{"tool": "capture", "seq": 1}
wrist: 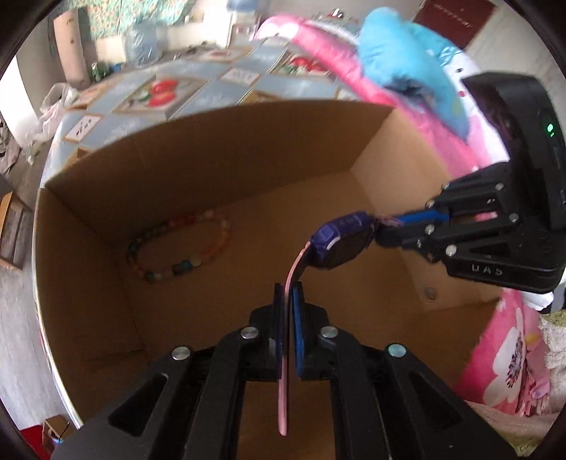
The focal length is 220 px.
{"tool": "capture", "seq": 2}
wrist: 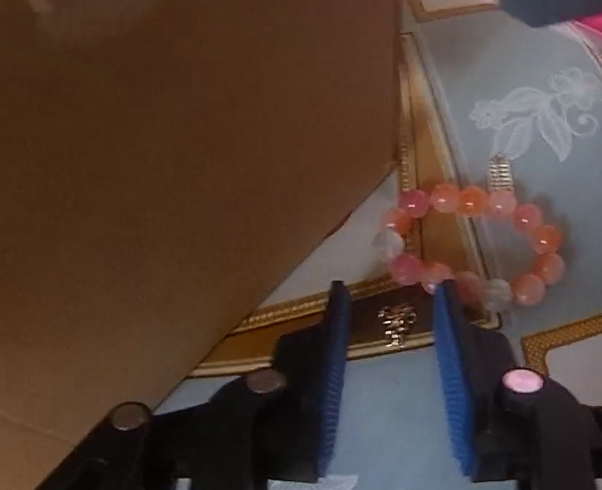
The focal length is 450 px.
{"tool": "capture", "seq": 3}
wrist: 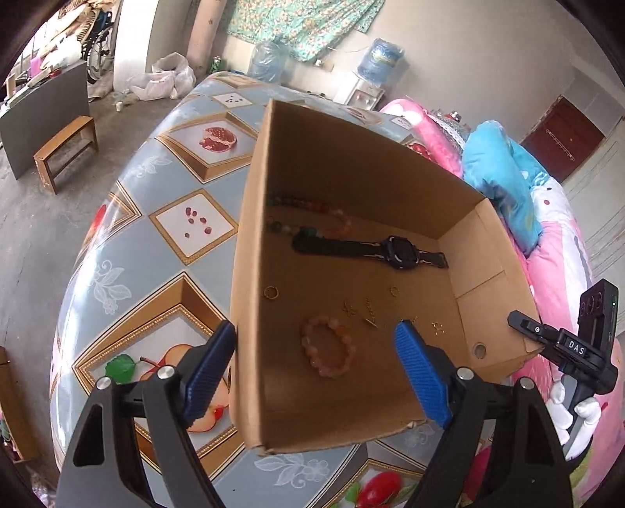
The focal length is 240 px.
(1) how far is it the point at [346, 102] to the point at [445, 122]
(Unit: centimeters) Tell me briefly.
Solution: It comes to 131.5 centimetres.
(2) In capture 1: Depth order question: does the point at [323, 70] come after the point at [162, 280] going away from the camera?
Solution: Yes.
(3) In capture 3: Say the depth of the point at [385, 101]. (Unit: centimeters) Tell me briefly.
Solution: Maybe 174.5 centimetres.
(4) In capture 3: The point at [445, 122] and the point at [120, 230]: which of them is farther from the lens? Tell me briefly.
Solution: The point at [445, 122], by depth.
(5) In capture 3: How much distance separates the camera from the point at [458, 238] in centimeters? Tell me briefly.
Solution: Close to 30.7 centimetres.
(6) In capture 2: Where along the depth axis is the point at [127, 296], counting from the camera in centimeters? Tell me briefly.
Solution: It's about 9.2 centimetres away.
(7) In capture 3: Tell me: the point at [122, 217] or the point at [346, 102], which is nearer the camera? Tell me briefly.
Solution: The point at [122, 217] sits closer.
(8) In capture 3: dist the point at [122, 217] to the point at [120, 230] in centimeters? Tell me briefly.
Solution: Around 1.7 centimetres, point to point.
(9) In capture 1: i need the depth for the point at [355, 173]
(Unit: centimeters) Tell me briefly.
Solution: It's about 26.1 centimetres away.
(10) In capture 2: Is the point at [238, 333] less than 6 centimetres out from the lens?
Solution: No.
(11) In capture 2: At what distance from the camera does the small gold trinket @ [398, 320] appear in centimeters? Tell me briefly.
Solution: 12.6 centimetres, roughly.
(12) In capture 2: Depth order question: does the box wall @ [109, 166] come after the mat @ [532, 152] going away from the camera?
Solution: No.
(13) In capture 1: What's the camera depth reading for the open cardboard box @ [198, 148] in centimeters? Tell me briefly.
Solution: The depth is 12.1 centimetres.
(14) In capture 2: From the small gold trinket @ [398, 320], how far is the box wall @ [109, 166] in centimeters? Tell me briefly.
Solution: I get 8.9 centimetres.
